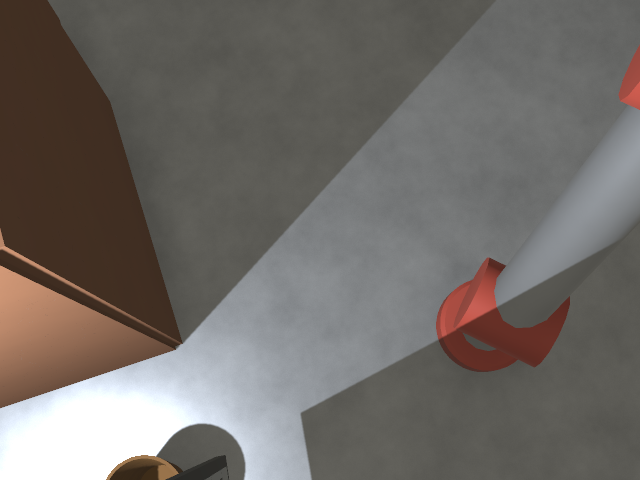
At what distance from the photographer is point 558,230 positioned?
0.567 meters

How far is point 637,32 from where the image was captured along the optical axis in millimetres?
903

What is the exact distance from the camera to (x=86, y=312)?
1.670 feet

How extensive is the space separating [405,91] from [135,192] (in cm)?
31.2

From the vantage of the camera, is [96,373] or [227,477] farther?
[96,373]

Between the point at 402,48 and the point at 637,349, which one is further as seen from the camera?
the point at 402,48

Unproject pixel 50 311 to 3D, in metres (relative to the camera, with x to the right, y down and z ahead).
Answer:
(-0.159, 0.042, 0.474)

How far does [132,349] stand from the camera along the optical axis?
723 millimetres

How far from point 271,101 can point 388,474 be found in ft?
1.350

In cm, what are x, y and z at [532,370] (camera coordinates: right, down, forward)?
(21.7, 13.3, 82.2)

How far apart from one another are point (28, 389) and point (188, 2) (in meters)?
0.452

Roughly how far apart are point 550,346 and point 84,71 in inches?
19.26

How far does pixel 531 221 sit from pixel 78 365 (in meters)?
0.480

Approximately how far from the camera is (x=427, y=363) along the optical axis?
0.823 meters

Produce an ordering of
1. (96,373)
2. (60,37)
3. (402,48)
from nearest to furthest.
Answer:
(60,37), (96,373), (402,48)

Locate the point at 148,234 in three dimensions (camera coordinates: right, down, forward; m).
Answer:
(-0.178, -0.006, 0.835)

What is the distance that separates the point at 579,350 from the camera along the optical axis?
0.827 meters

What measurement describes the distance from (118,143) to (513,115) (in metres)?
0.425

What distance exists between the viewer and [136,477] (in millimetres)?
775

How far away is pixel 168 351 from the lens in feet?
2.679

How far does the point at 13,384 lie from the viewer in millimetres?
690

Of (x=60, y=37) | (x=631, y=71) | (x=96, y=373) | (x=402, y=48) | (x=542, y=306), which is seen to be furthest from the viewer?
(x=402, y=48)
